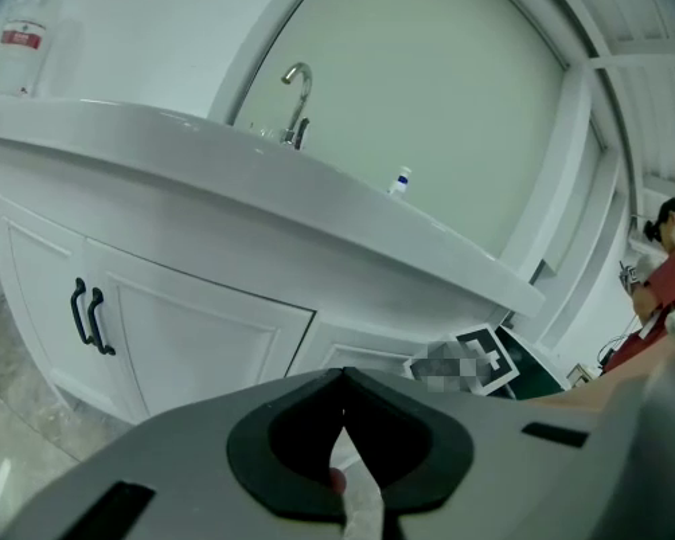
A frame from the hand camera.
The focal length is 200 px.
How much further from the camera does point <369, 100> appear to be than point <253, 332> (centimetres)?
41.7cm.
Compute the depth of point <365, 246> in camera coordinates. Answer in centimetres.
16.4cm.
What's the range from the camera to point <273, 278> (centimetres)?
19.7cm.
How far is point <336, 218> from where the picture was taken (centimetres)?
14.9cm.
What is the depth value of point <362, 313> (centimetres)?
23.2cm.
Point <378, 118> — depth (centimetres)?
67.4cm.
